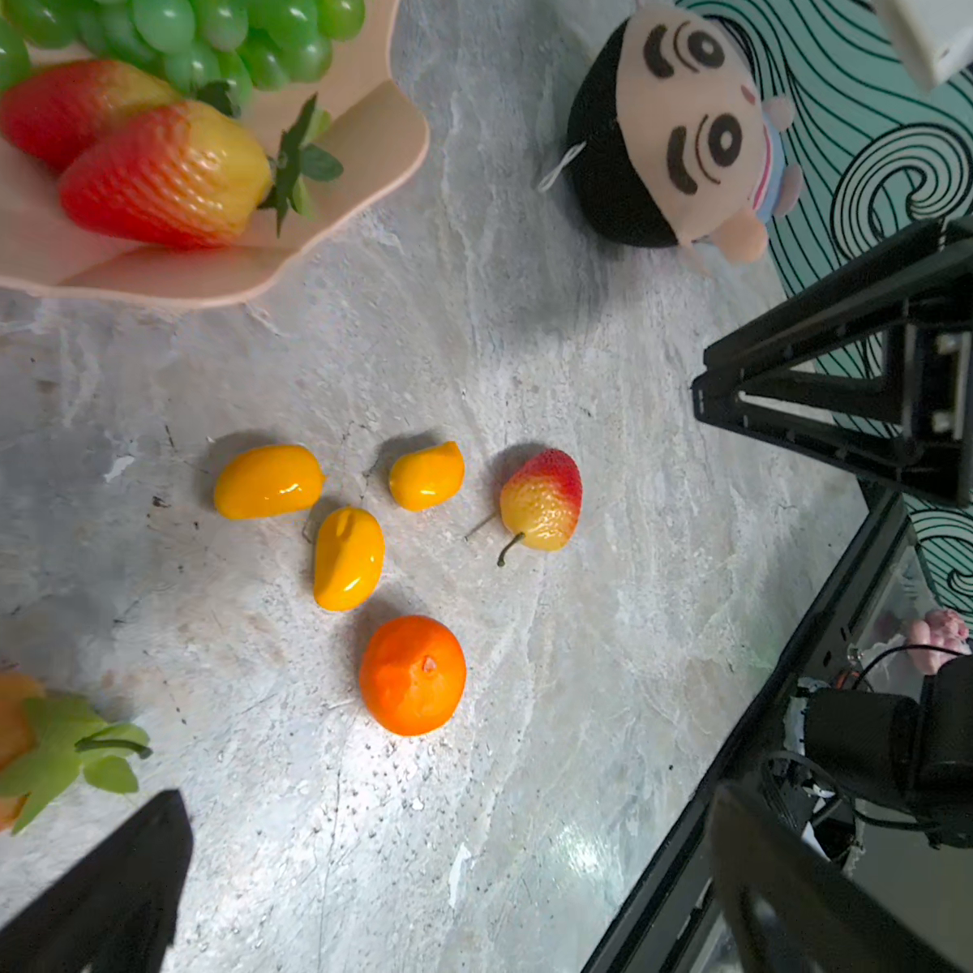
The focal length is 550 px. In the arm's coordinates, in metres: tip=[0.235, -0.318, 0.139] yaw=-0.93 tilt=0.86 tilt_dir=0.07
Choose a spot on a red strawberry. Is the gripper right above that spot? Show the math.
Red strawberry: at (76, 103)
Going straight down, the gripper lands at: (265, 714)
Gap right in the image: about -0.080 m
Gap up in the image: about 0.177 m
Image right, in the arm's axes = (cos(yaw), sin(yaw)) = (cos(-0.93), sin(-0.93)) = (0.598, -0.802)
Image up, in the arm's axes = (-sin(yaw), cos(yaw)) = (0.802, 0.598)
Move = gap right * image right + gap up * image up = -0.080 * (0.598, -0.802) + 0.177 * (0.802, 0.598) = (0.094, 0.170) m
New position = tip + move = (0.235, -0.318) + (0.094, 0.170) = (0.329, -0.148) m
Length of the move = sqrt(0.094^2 + 0.170^2) = 0.194 m
Lined up (within 0.02 m)? 0.194 >= 0.02, so no
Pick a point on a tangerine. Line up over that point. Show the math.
Tangerine: at (411, 666)
Going straight down, the gripper lands at: (265, 714)
Gap right in the image: about 0.044 m
Gap up in the image: about 0.016 m
Image right, in the arm's axes = (cos(yaw), sin(yaw)) = (cos(-0.93), sin(-0.93)) = (0.598, -0.802)
Image up, in the arm's axes = (-sin(yaw), cos(yaw)) = (0.802, 0.598)
Move = gap right * image right + gap up * image up = 0.044 * (0.598, -0.802) + 0.016 * (0.802, 0.598) = (0.039, -0.026) m
New position = tip + move = (0.235, -0.318) + (0.039, -0.026) = (0.274, -0.344) m
Length of the move = sqrt(0.039^2 + (-0.026)^2) = 0.047 m
Lined up before the move (within 0.02 m)? 0.047 >= 0.02, so no
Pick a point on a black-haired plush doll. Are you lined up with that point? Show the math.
Black-haired plush doll: at (676, 170)
Going straight down, the gripper lands at: (265, 714)
Gap right in the image: about 0.171 m
Gap up in the image: about 0.246 m
Image right, in the arm's axes = (cos(yaw), sin(yaw)) = (cos(-0.93), sin(-0.93)) = (0.598, -0.802)
Image up, in the arm's axes = (-sin(yaw), cos(yaw)) = (0.802, 0.598)
Move = gap right * image right + gap up * image up = 0.171 * (0.598, -0.802) + 0.246 * (0.802, 0.598) = (0.300, 0.010) m
New position = tip + move = (0.235, -0.318) + (0.300, 0.010) = (0.535, -0.308) m
Length of the move = sqrt(0.300^2 + 0.010^2) = 0.300 m
Lined up (within 0.02 m)? 0.300 >= 0.02, so no
